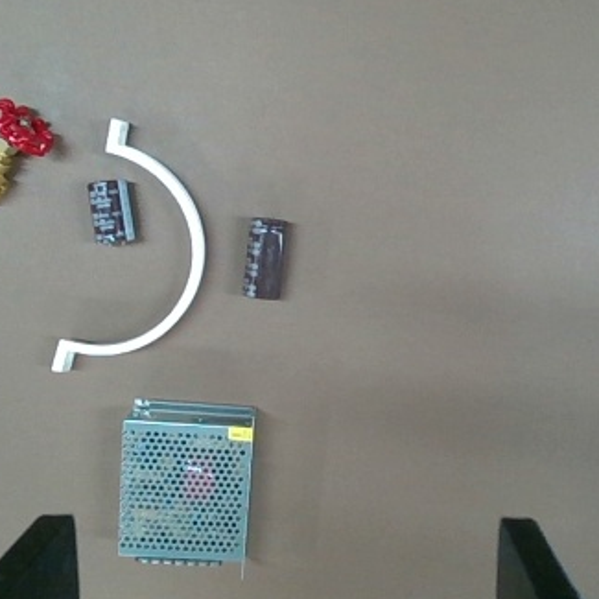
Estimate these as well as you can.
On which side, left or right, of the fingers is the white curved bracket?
left

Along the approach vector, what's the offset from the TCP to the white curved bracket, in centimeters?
approx. 38.3 centimeters

